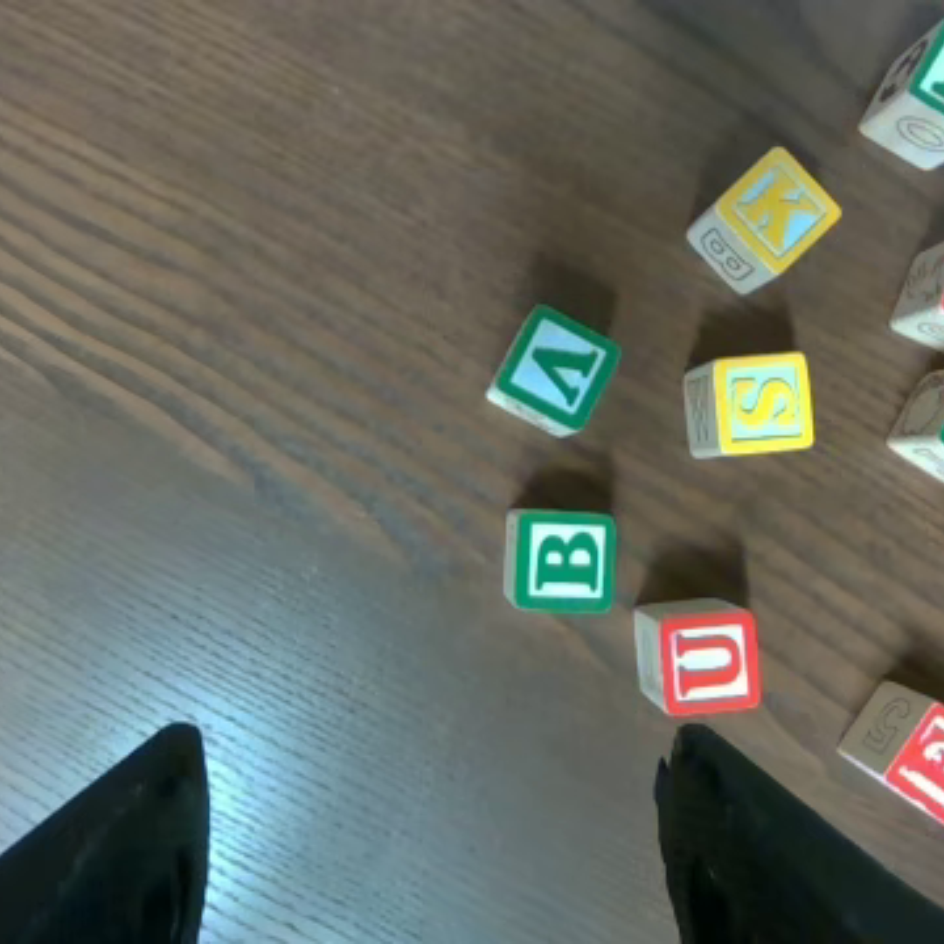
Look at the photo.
Determine the distance from the red-lettered cube located at 698,646 to the yellow block located at 780,211.
13.7 cm

Could a parallel gripper set to 5.1 cm close around the yellow block located at 780,211? Yes or no?
yes

How much distance separates the camera from the red-lettered cube located at 698,646?
26.1 cm

